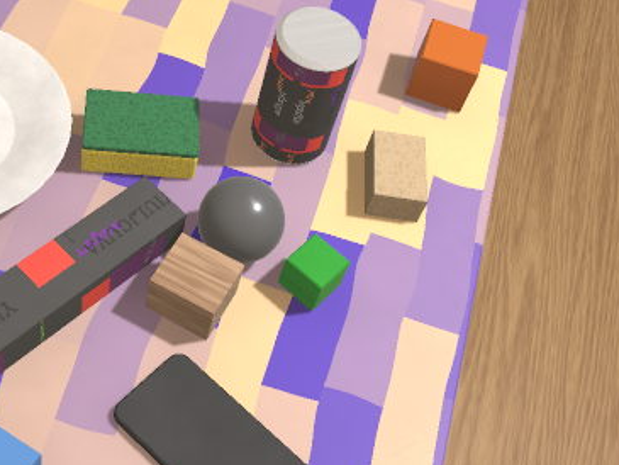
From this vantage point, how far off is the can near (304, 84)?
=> 77.8cm
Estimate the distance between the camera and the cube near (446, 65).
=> 89.3cm
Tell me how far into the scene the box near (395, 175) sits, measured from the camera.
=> 83.9cm
